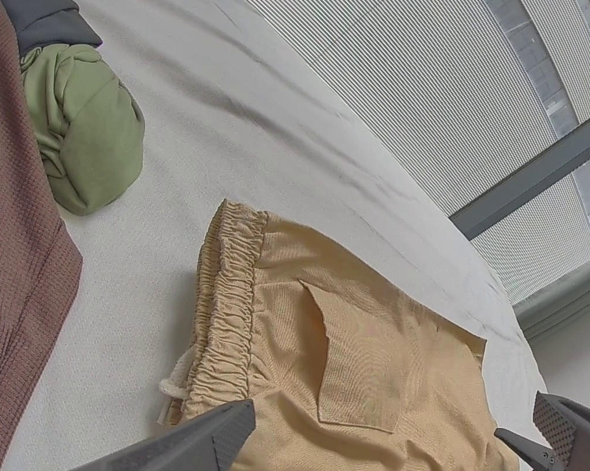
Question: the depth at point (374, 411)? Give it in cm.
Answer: 19.4 centimeters

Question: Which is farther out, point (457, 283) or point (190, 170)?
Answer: point (457, 283)

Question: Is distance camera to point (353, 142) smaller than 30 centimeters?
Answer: nope

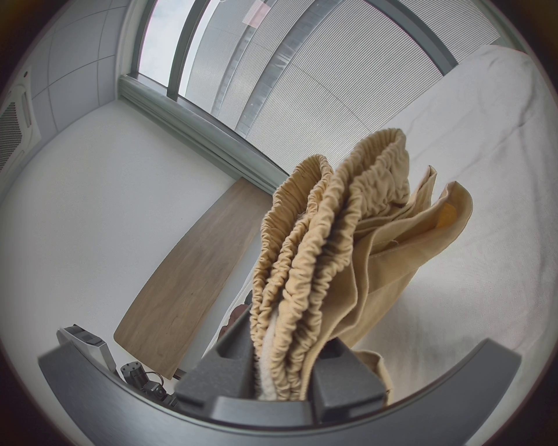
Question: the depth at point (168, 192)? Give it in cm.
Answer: 98.7 centimeters

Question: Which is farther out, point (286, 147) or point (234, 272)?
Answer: point (286, 147)

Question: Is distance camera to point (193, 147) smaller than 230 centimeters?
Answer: yep

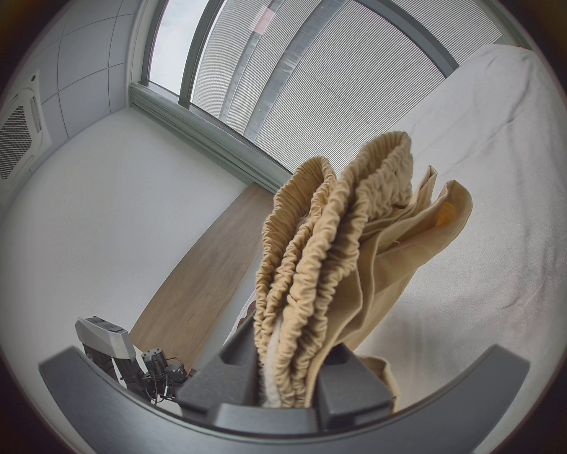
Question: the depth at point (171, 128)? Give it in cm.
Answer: 120.1 centimeters

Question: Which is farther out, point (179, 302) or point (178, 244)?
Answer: point (178, 244)

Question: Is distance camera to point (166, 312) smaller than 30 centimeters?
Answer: nope

